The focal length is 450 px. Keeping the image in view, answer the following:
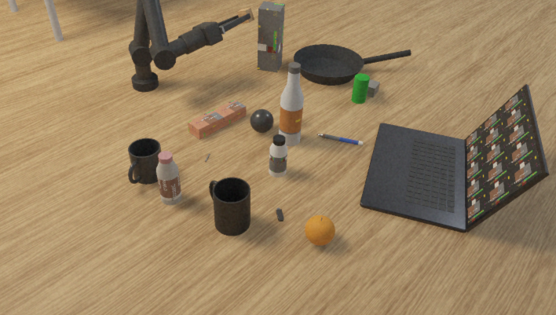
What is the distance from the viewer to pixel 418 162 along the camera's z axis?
118.0 cm

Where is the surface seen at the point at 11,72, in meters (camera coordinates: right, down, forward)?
(-0.879, -0.279, 1.472)

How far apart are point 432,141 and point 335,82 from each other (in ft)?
1.249

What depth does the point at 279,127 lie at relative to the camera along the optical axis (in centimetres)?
121.6

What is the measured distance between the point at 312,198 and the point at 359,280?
24.2 centimetres

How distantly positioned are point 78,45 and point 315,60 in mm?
868

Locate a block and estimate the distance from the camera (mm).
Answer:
(373, 88), 1424 mm

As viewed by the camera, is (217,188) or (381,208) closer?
(217,188)

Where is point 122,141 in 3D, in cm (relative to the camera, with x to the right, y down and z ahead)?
(-42.1, -4.5, 121.9)

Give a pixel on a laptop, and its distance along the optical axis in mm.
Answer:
(457, 168), 1171 mm

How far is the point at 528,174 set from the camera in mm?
910

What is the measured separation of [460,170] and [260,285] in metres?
0.615

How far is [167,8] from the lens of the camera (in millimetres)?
1945

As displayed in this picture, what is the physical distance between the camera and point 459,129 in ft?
4.360

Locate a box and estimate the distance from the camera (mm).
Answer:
(217, 119), 1252 mm

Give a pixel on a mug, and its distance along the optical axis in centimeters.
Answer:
(144, 164), 105.3 centimeters

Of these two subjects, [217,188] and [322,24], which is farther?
[322,24]

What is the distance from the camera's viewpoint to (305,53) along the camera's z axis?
63.25 inches

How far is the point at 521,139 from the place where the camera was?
1006mm

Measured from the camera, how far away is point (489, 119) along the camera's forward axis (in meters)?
1.200
